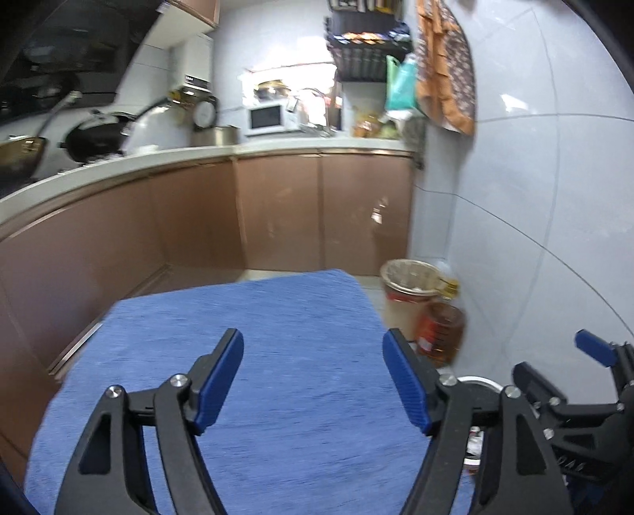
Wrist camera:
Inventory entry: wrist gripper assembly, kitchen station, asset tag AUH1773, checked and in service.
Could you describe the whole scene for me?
This is a kitchen seen past dark gripper fingers with blue pads, with a blue cloth-covered surface in front. Behind it, a run of shiny brown cabinets sits under a pale countertop holding pans and other kitchen items. On the right are tiled walls, a waste bin and a bottle of brown liquid.
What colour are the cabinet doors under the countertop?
The cabinet doors are brown.
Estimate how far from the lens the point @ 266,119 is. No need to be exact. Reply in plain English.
Maybe 145 cm.
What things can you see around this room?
I can see pans, cabinets, a countertop, a black basket on the wall, hanging cloth items, a bin, a bottle and a cloth-covered surface.
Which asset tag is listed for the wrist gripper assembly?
The asset tag listed is AUH1773.
